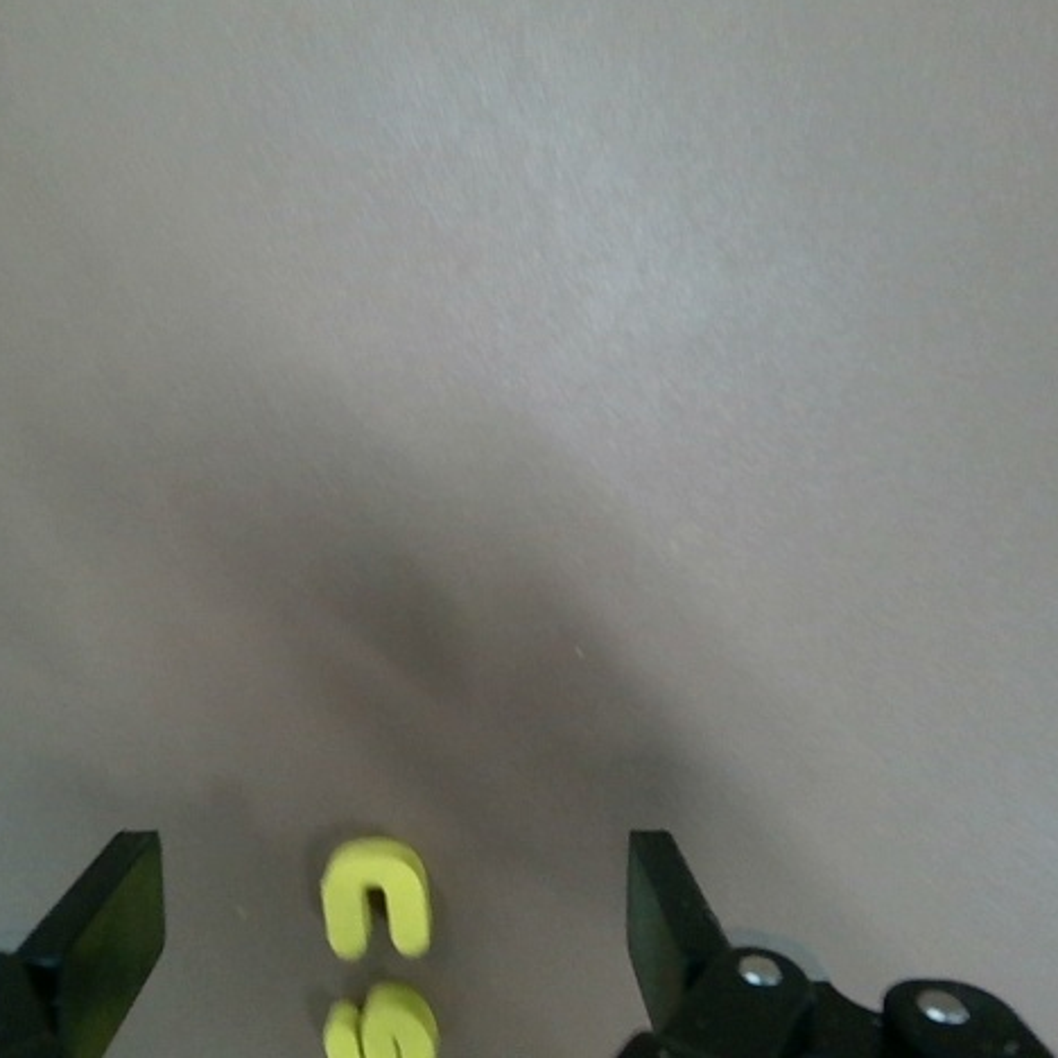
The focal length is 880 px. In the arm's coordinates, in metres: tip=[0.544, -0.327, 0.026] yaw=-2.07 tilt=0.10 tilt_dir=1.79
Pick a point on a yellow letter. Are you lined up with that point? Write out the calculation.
Yellow letter: pixel (365, 864)
Where the gripper would land: (416, 774)
Gap right in the picture: about -0.011 m
Gap up in the picture: about -0.020 m
Picture right, in the arm's axes = (cos(yaw), sin(yaw)) = (cos(-2.07), sin(-2.07)) = (-0.479, -0.878)
Picture up, in the arm's axes = (-sin(yaw), cos(yaw)) = (0.878, -0.479)
Move = gap right * picture right + gap up * picture up = -0.011 * (-0.479, -0.878) + (-0.020) * (0.878, -0.479) = (-0.012, 0.019) m
New position = tip + move = (0.544, -0.327) + (-0.012, 0.019) = (0.532, -0.308) m
Distance to move = sqrt((-0.012)^2 + 0.019^2) = 0.022 m
Lined up (within 0.02 m)? 0.022 >= 0.02, so no
